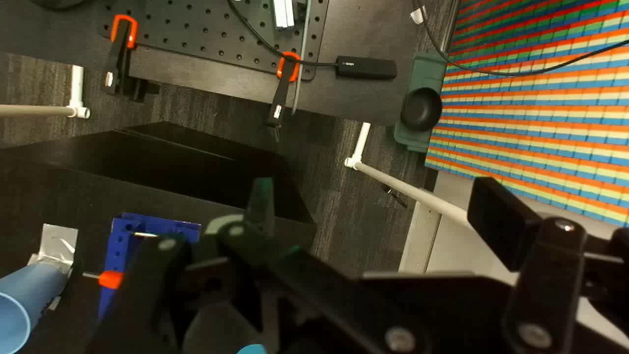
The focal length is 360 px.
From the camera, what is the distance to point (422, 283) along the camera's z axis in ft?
0.284

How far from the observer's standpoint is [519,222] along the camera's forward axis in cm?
11.7

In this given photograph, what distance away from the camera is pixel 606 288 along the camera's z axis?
103 millimetres

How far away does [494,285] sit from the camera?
0.280ft

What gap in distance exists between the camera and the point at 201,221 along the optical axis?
1.766ft

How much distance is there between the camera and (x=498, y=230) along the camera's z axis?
131 millimetres

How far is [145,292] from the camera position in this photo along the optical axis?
81mm
